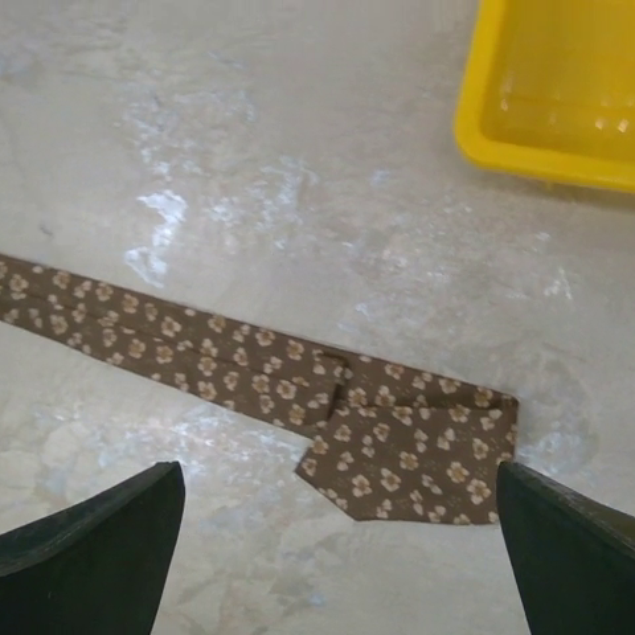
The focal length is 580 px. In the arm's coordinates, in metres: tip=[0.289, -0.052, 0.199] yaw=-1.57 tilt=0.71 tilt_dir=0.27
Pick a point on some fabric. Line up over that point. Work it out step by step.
Fabric: at (408, 429)
Going straight down, the gripper lands at: (411, 370)
Offset right in the image ~ -0.001 m
Offset up in the image ~ -0.032 m
Image right, in the arm's axes = (cos(yaw), sin(yaw)) = (cos(-1.57), sin(-1.57)) = (0.001, -1.000)
Image up, in the arm's axes = (-sin(yaw), cos(yaw)) = (1.000, 0.001)
Move = offset right * image right + offset up * image up = -0.001 * (0.001, -1.000) + (-0.032) * (1.000, 0.001) = (-0.032, 0.001) m
New position = tip + move = (0.289, -0.052) + (-0.032, 0.001) = (0.257, -0.051) m
Distance to move = sqrt((-0.032)**2 + 0.001**2) = 0.032 m
Lined up before moving (within 0.02 m)? 0.032 >= 0.02, so no
